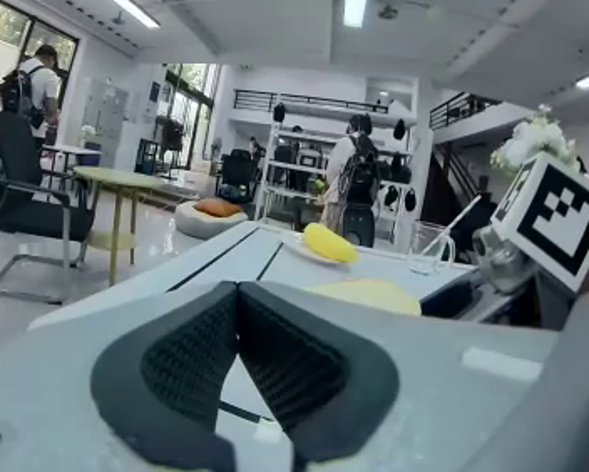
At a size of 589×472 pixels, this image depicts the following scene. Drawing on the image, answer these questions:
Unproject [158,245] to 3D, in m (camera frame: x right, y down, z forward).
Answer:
(-1.390, 0.157, 2.423)

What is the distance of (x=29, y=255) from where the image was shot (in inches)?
52.69

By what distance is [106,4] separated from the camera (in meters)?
1.875

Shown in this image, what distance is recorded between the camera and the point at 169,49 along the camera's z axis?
3.242 metres

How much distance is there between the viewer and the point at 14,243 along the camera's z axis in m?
1.368

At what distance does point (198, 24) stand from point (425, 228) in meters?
3.937

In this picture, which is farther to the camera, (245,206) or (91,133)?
(245,206)

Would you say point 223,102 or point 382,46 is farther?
point 223,102

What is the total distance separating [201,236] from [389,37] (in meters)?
3.500

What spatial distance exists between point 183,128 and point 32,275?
149.69 inches

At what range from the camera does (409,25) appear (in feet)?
7.524

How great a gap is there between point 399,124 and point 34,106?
12.846ft

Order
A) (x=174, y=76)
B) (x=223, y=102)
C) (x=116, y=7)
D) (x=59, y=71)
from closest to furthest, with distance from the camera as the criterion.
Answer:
(x=116, y=7) < (x=59, y=71) < (x=174, y=76) < (x=223, y=102)

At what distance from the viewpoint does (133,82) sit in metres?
3.492

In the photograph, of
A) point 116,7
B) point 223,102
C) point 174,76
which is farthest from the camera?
point 223,102

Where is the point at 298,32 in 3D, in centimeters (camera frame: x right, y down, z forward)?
(19.3, -275.4, 277.5)

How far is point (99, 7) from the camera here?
1.923m

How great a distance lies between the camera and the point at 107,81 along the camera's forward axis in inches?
111.67

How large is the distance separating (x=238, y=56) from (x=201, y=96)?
3.934 ft

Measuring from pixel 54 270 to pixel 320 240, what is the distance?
202.3cm

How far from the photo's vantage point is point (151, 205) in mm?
3569

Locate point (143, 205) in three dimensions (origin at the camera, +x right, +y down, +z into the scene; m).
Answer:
(-2.320, -0.378, 3.454)

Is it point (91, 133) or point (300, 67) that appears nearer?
point (91, 133)
